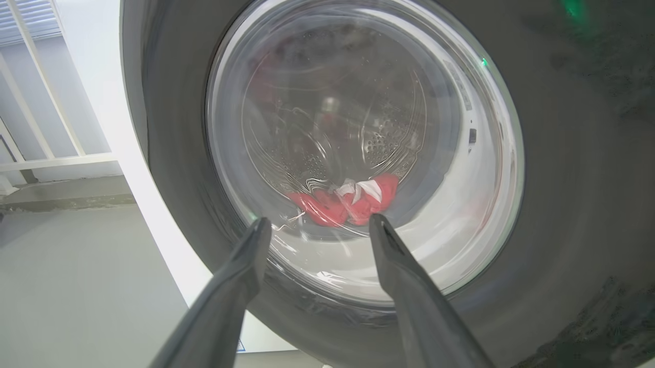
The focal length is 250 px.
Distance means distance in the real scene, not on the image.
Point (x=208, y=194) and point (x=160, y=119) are 103 mm apart.
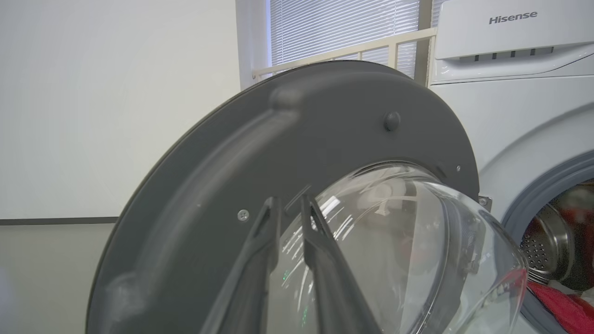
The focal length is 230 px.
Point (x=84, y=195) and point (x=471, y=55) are 1625 mm apart.
